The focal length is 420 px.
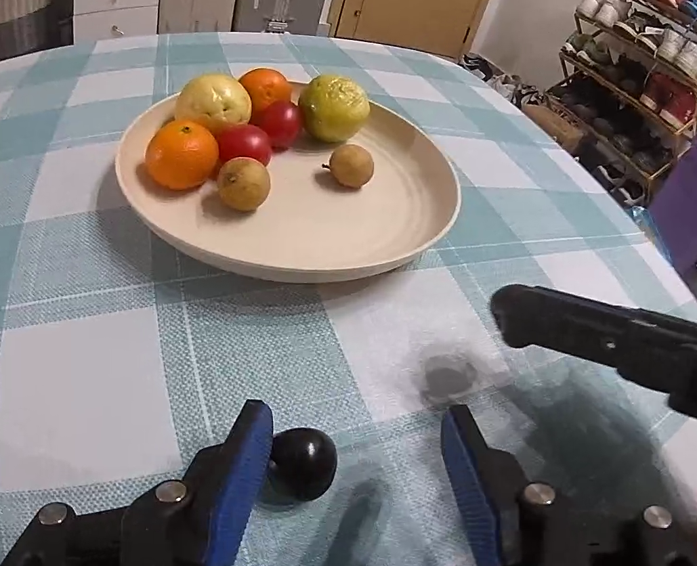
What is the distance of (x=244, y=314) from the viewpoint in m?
0.200

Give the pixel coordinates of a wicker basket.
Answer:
(10, 12)

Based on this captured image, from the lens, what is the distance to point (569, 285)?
28.3 cm

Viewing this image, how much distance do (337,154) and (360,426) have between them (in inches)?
6.96

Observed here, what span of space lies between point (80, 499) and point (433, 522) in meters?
0.145

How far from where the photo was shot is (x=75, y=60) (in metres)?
0.373

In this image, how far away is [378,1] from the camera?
83.16 inches

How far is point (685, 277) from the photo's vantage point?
4.498ft

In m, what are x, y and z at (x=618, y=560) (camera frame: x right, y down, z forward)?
(0.053, 0.054, 0.055)

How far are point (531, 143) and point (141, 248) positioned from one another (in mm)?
449

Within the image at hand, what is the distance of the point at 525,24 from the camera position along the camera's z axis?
6.836 feet

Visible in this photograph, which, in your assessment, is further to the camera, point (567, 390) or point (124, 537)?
point (567, 390)

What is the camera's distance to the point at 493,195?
0.340m

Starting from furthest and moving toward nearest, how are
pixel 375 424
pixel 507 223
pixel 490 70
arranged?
pixel 490 70 → pixel 507 223 → pixel 375 424

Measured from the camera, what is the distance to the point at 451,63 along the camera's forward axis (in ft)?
2.052

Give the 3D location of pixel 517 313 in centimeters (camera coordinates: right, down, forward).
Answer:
(6.8, 1.2, 15.9)

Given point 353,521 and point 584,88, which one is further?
point 584,88

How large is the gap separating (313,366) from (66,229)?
0.171 m
